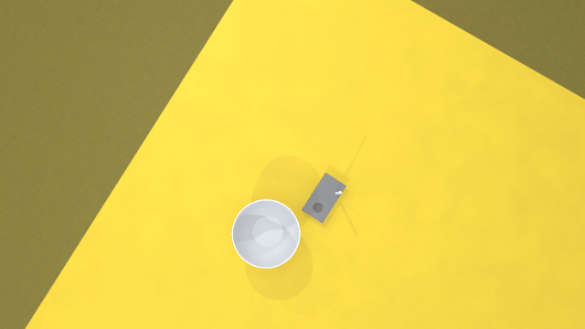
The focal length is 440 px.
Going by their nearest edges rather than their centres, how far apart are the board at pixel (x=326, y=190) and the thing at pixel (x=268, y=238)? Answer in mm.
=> Approx. 26 mm
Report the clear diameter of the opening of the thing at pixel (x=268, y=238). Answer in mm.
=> Approx. 101 mm
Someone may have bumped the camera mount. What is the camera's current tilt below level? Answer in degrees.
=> Approx. 85 degrees
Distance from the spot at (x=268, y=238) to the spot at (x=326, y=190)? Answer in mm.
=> Approx. 124 mm
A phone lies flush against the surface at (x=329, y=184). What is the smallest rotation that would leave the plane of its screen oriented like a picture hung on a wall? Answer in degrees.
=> Approx. 90 degrees
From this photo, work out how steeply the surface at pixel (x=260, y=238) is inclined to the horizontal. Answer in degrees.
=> Approx. 1 degree
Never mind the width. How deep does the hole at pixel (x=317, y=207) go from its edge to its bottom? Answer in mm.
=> Approx. 6 mm
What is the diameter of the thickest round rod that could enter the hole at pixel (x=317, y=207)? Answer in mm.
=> Approx. 17 mm
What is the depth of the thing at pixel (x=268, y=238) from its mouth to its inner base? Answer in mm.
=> Approx. 50 mm
